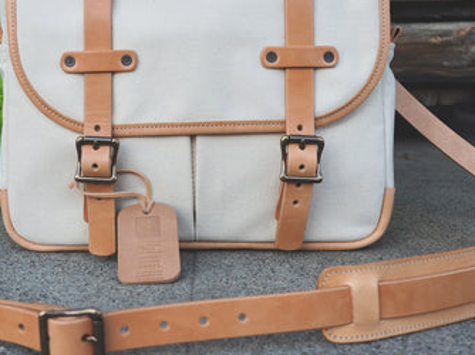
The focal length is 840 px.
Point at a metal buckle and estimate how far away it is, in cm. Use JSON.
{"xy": [86, 338], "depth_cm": 62.7}
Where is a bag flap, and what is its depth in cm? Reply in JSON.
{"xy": [195, 29], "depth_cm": 77.4}
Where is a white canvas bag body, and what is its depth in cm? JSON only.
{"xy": [202, 85], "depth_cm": 77.4}
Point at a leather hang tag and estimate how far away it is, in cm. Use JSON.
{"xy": [148, 244], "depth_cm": 76.0}
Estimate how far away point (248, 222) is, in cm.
79.8
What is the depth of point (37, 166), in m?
0.790
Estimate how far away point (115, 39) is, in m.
0.779
